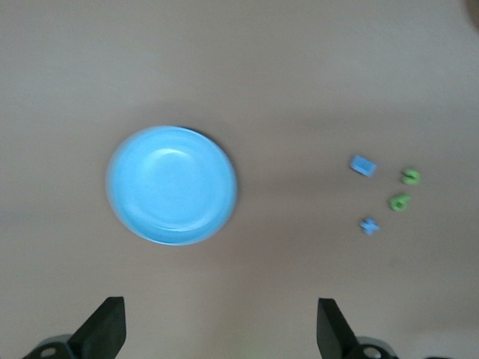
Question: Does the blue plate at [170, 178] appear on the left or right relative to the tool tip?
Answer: Left, judging by the image.

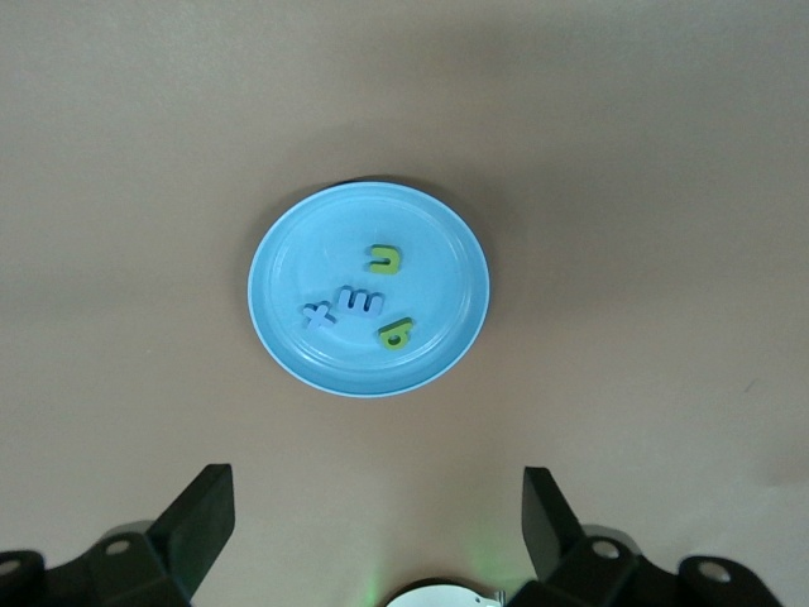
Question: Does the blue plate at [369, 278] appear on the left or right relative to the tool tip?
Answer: Left, judging by the image.

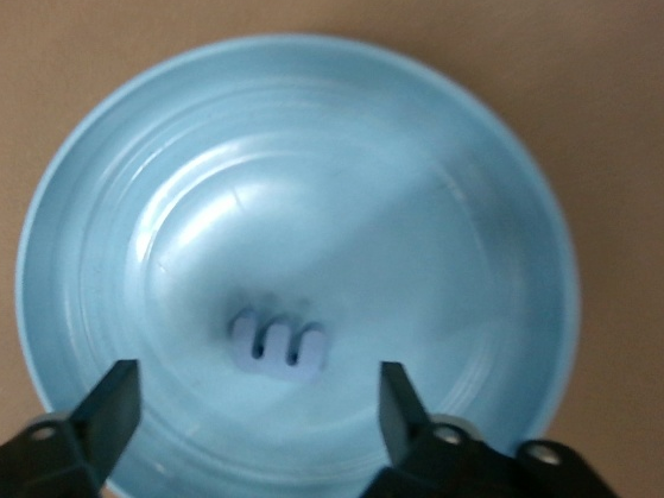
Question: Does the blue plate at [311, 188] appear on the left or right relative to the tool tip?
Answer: Right, judging by the image.

